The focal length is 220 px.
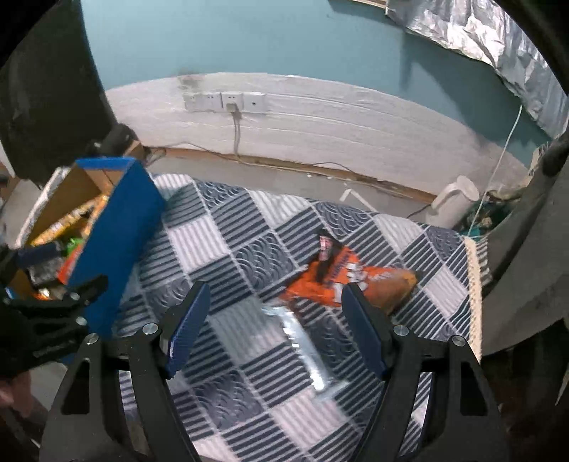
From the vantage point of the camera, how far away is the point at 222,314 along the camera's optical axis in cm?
27.8

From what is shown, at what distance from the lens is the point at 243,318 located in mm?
278

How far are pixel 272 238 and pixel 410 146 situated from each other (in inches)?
27.28

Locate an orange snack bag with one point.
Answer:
[341,280]

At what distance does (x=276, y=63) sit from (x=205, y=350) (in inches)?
29.82

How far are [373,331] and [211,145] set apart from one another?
1.002m

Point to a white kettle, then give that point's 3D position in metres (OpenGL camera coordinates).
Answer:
(455, 198), at (0.659, 0.115, -0.601)

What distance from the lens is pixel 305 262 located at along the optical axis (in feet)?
1.047

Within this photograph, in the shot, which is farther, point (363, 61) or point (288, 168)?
point (288, 168)

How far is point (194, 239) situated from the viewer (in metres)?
0.322

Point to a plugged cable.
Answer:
(232, 108)

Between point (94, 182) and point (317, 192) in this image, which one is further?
point (317, 192)

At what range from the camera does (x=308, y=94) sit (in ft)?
2.056

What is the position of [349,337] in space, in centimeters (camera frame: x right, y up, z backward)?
(10.2, -14.8, -26.6)

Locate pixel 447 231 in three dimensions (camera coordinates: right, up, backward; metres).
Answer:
(0.327, -0.002, -0.323)

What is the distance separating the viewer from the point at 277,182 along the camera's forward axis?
0.891 m

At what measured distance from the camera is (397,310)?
0.280m

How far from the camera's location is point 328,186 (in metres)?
0.879

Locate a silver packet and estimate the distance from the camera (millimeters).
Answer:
(302, 341), 244 millimeters

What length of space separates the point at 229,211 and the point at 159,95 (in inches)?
30.81
